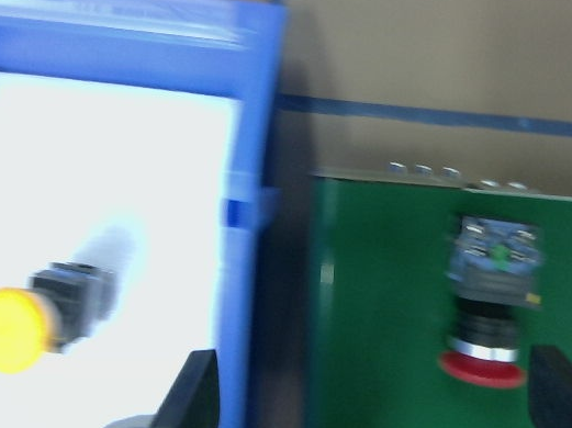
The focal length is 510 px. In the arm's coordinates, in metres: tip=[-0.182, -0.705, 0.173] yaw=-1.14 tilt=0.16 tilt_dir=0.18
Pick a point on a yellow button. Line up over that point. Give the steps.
Yellow button: at (15, 319)
Spot straight below the gripper: (349, 299)
Gap right in the picture ≈ -0.149 m
Gap up in the picture ≈ 0.000 m
Picture right, in the arm's axes = (cos(yaw), sin(yaw)) = (cos(-1.14), sin(-1.14)) = (0.418, -0.909)
Picture up, in the arm's axes = (-sin(yaw), cos(yaw)) = (0.909, 0.418)
Move = gap right · picture right + gap up · picture up = -0.149 · (0.418, -0.909) + 0.000 · (0.909, 0.418) = (-0.062, 0.135) m
New position = tip + move = (-0.182, -0.705) + (-0.062, 0.135) = (-0.244, -0.570) m
Length of the move = √((-0.062)² + 0.135²) = 0.149 m
Lined up to begin with (within 0.02 m)? 0.149 ≥ 0.02, so no
